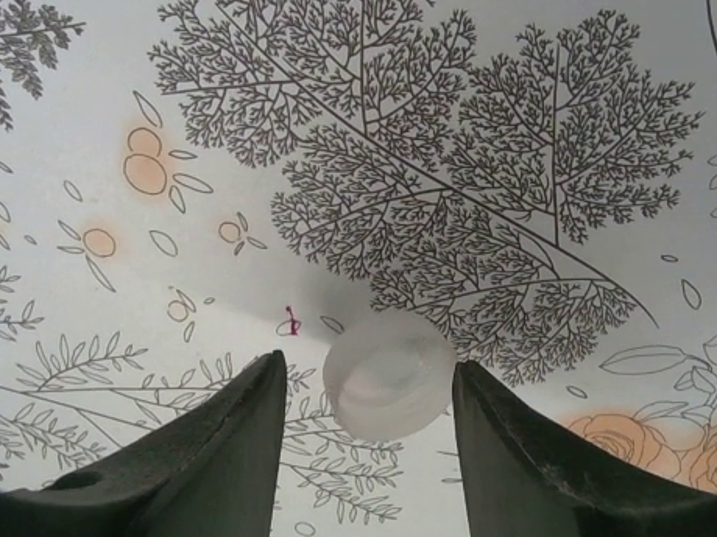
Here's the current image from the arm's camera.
> Hey, how wide's the white cap? No need to be exact.
34mm
